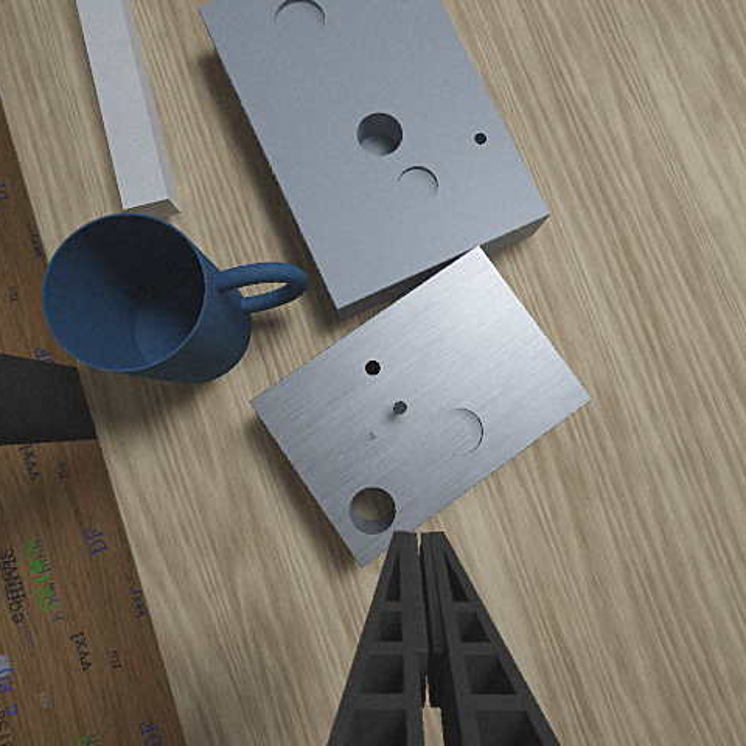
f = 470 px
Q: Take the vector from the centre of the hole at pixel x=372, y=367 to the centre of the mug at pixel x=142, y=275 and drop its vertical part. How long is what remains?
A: Approx. 4.6 inches.
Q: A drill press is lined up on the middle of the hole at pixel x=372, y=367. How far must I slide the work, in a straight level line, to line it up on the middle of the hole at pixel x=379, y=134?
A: Approx. 5.5 inches.
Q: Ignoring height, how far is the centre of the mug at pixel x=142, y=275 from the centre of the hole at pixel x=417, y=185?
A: Approx. 6.3 inches.
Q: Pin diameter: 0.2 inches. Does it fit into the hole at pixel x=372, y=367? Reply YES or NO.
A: YES.
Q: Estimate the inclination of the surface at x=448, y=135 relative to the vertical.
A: Approx. 90°.
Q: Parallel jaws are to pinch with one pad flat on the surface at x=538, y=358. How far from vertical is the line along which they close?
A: Approx. 0°.
